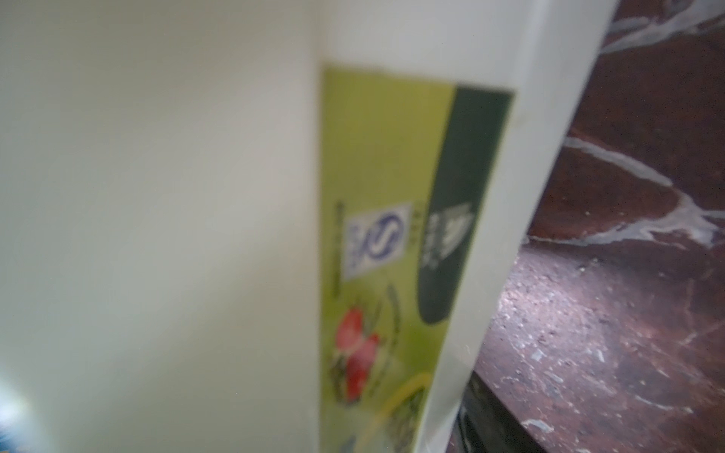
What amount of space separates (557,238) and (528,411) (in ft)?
0.315

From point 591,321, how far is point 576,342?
12 millimetres

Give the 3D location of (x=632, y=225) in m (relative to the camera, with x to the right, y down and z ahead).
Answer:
(0.102, 0.001, 0.094)

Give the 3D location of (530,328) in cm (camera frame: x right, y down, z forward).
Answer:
(8.6, 4.9, 12.6)

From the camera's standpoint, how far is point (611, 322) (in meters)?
0.106

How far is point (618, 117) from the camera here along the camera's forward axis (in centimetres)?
8.8

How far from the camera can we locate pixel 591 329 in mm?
111

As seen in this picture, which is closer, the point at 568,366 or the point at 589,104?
the point at 589,104

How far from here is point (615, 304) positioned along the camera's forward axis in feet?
0.341

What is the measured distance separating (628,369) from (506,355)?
0.152 ft

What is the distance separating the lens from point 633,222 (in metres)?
0.094

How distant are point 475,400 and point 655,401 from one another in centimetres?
9.6

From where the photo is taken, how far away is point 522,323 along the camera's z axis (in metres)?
0.127

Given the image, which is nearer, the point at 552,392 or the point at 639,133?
the point at 639,133

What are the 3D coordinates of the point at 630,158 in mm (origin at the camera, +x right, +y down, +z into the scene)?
(96, -21, 89)

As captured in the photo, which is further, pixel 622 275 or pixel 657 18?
pixel 622 275

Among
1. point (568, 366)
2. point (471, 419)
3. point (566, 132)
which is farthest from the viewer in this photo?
point (568, 366)

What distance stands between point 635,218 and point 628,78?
46 millimetres

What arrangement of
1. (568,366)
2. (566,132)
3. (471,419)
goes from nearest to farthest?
(471,419), (566,132), (568,366)

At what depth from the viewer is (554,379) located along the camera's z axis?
0.416 ft

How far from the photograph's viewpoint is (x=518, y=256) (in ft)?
0.390

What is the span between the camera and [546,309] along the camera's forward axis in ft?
0.391

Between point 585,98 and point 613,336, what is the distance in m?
0.092
